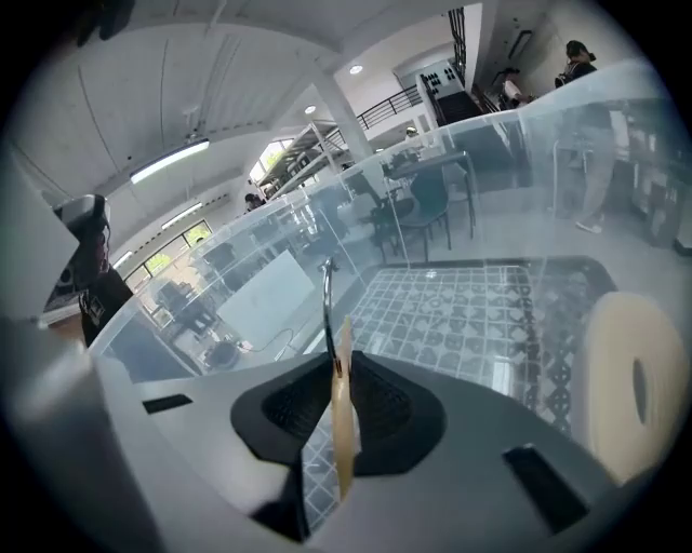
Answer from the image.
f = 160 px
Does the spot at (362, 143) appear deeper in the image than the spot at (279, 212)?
yes
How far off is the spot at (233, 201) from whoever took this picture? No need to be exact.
roughly 192 inches
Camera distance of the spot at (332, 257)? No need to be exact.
roughly 14 inches
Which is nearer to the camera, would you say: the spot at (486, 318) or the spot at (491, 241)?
the spot at (486, 318)
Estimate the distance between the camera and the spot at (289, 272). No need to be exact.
roughly 11 inches
